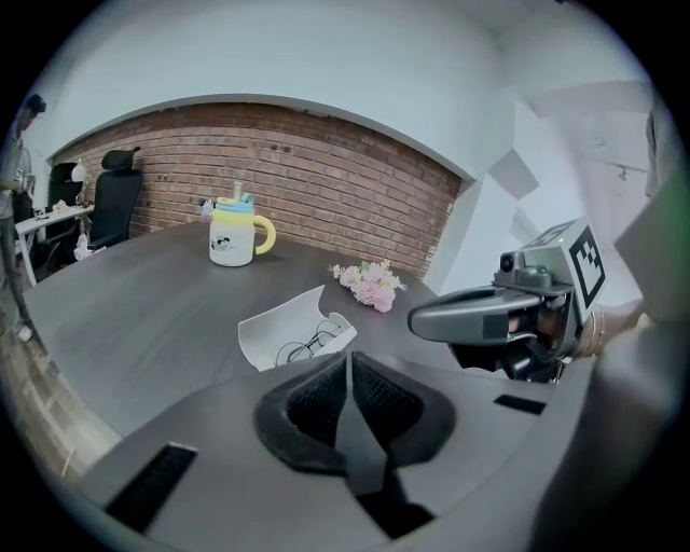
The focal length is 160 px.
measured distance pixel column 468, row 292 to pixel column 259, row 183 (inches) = 38.3
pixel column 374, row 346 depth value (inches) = 10.7
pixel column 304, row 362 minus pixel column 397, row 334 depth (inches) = -9.2
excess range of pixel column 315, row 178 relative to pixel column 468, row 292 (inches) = 24.8
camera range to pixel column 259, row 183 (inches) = 29.1
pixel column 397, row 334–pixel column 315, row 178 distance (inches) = 32.4
